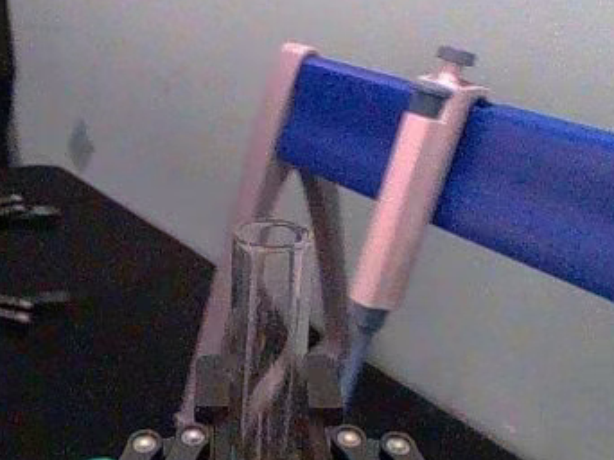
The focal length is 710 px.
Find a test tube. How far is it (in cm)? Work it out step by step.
Pixel: (270, 250)
Opposite edges: (230, 368), (302, 371)
Apparent size = √((302 - 230)² + (371 - 368)²) = 72 px
True size ≈ 1.4 cm
Distance = focal length · true size / apparent size = 710 · 1.4 / 72 = 13.8 cm
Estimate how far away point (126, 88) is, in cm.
83.3
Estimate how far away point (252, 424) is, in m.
0.14
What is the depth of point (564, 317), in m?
0.46
